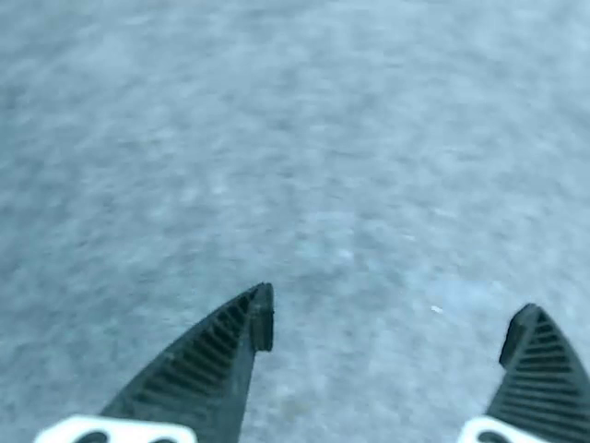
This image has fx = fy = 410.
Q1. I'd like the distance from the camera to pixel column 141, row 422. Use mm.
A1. 76

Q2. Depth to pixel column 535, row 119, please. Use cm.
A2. 14.8

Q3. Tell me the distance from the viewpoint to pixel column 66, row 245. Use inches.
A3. 5.4

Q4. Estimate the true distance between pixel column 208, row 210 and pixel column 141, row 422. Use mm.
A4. 75

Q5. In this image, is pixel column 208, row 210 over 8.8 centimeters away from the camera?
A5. Yes

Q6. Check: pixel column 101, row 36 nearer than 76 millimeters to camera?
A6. No

